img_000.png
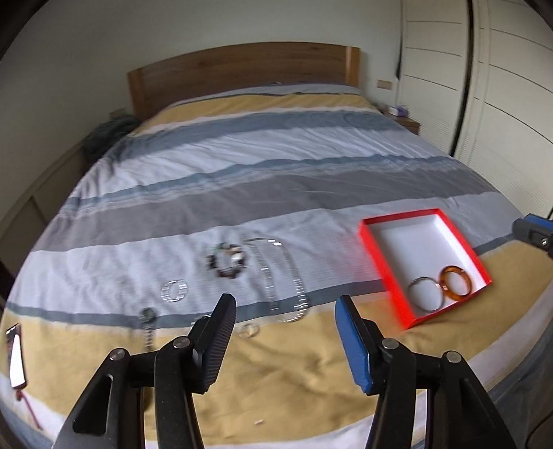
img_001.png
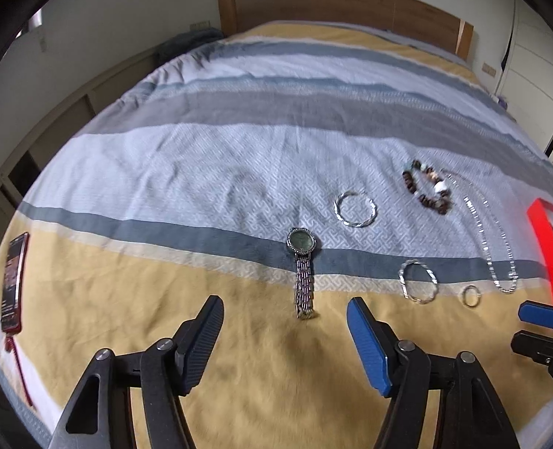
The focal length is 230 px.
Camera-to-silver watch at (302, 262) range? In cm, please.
About 17.1 centimetres.
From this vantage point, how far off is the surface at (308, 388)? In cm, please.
About 11.5 centimetres.
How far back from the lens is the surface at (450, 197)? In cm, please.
About 20.4 centimetres.
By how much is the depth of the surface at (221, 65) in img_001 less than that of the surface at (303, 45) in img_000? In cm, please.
78.8 centimetres.
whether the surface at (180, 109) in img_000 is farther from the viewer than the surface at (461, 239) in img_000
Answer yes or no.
Yes.
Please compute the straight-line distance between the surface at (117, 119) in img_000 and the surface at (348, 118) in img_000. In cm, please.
About 174.3 centimetres.
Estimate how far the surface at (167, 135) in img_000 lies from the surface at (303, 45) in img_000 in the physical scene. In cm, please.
About 124.1 centimetres.
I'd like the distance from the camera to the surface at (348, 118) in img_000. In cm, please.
About 108.5 centimetres.
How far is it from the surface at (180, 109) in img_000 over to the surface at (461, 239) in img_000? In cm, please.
About 150.8 centimetres.
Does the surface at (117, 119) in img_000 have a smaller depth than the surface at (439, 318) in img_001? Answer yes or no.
No.
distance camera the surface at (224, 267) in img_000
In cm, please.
About 36.1 centimetres.
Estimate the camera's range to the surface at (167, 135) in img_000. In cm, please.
About 103.6 centimetres.
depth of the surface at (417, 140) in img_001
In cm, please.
About 27.4 centimetres.
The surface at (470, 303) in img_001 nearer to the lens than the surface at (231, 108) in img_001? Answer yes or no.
Yes.
